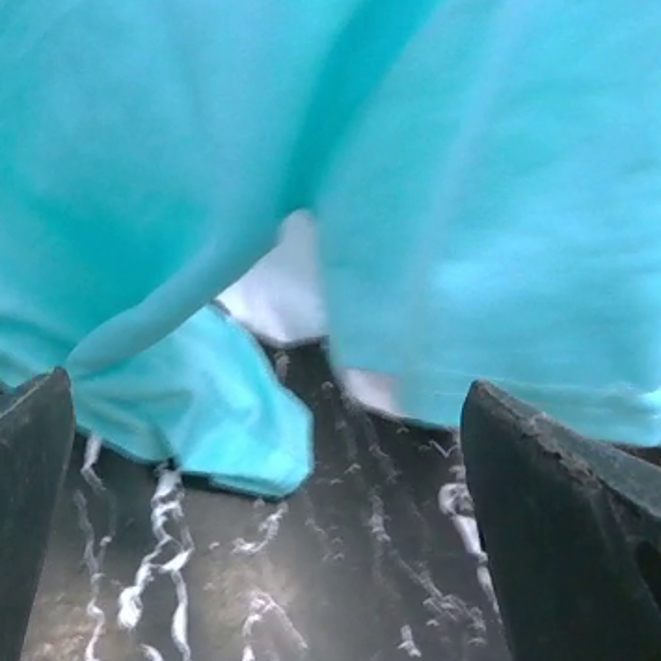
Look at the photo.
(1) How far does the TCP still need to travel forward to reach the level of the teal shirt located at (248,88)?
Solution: The forward distance from the fingertips along the gripper's pointing direction to the teal shirt located at (248,88) is 3.8 in.
